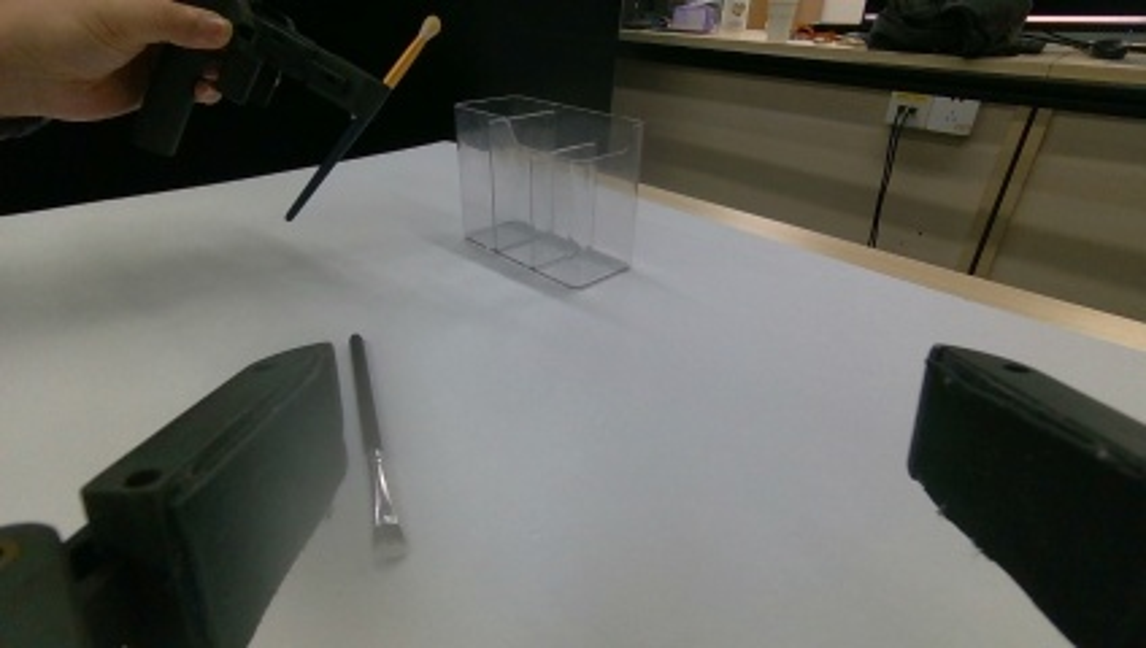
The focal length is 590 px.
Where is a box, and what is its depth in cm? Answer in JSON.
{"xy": [547, 155], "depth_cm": 36.0}
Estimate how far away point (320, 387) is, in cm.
7.8
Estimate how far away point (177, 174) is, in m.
0.867
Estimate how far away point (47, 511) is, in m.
0.217
